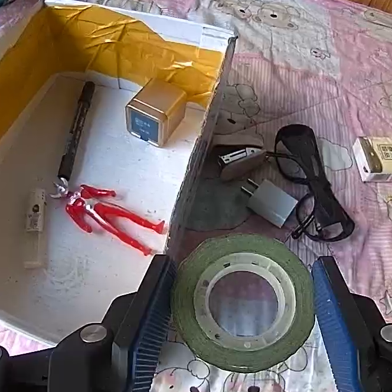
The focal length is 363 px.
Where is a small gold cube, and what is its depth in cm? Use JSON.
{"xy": [152, 119], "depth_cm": 35.6}
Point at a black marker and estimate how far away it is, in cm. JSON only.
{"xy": [76, 136], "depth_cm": 36.3}
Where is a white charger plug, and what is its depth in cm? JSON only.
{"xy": [270, 204], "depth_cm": 35.9}
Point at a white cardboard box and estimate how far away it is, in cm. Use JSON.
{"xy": [206, 131], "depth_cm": 27.8}
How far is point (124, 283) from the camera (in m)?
0.303
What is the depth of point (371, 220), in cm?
39.0
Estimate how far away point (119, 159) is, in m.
0.373
